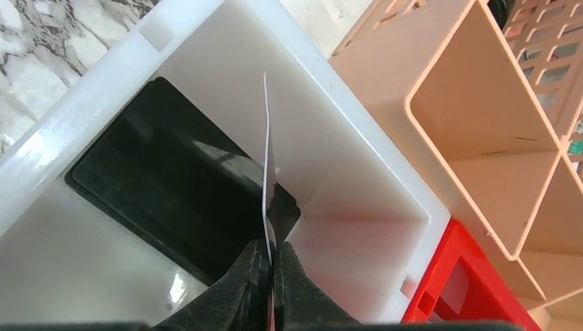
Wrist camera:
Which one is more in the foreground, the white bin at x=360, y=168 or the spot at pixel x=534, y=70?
The white bin at x=360, y=168.

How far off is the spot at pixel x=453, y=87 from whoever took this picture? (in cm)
19.8 cm.

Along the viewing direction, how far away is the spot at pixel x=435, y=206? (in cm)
15.3 cm.

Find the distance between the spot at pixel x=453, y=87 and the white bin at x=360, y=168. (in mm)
81 mm.

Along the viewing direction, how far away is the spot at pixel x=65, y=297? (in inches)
6.0 in.

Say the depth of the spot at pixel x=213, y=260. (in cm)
18.1 cm.

